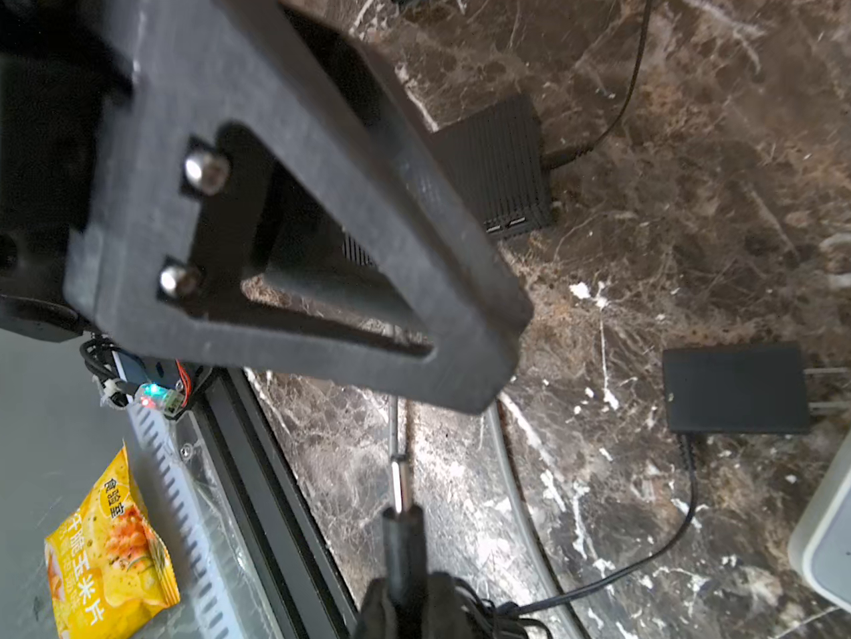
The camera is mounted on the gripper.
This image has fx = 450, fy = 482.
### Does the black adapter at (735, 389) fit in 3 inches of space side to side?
Yes.

